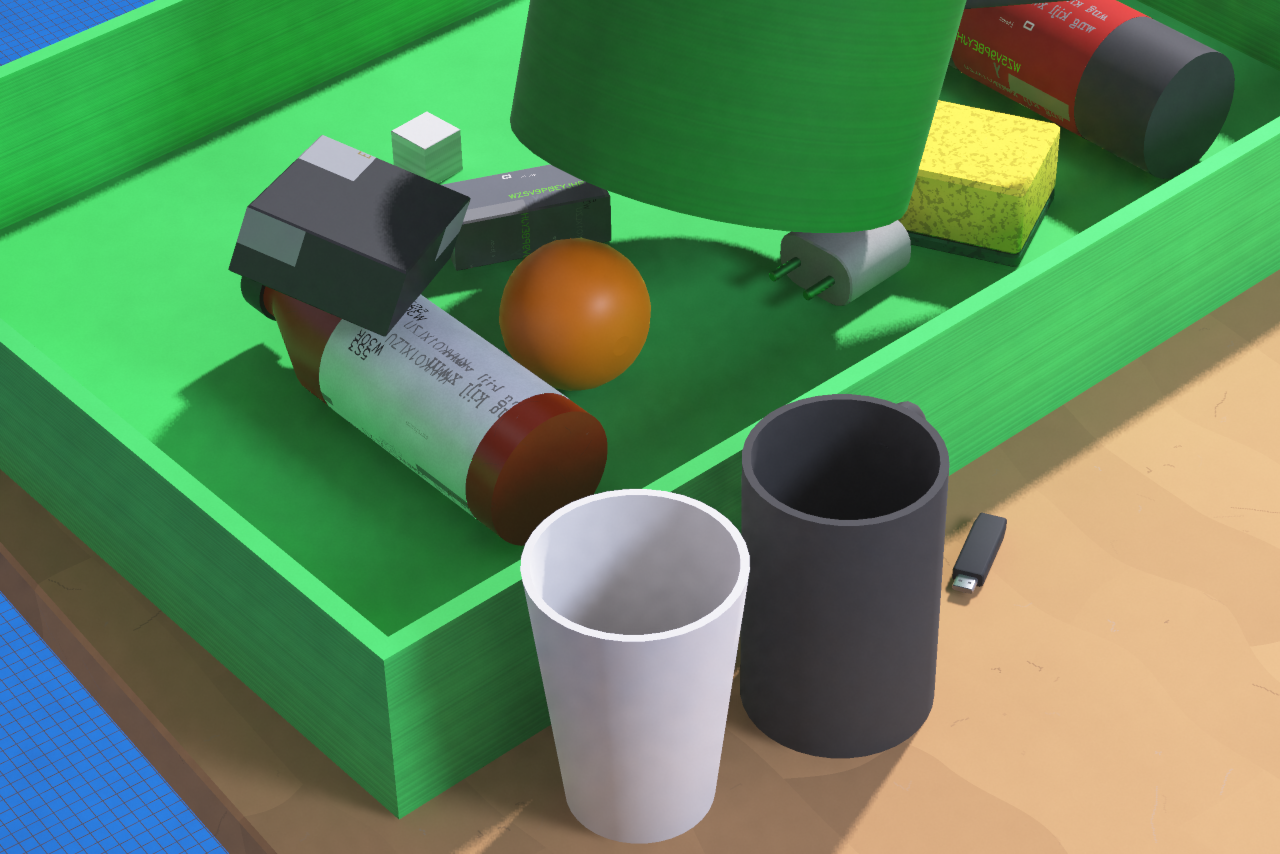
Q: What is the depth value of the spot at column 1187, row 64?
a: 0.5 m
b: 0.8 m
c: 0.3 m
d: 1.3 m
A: d
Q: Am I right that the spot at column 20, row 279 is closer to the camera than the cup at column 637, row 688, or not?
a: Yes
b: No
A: b
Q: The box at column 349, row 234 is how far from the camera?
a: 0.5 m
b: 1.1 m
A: b
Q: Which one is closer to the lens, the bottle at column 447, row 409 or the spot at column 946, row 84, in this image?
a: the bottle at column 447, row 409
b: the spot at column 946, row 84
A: a
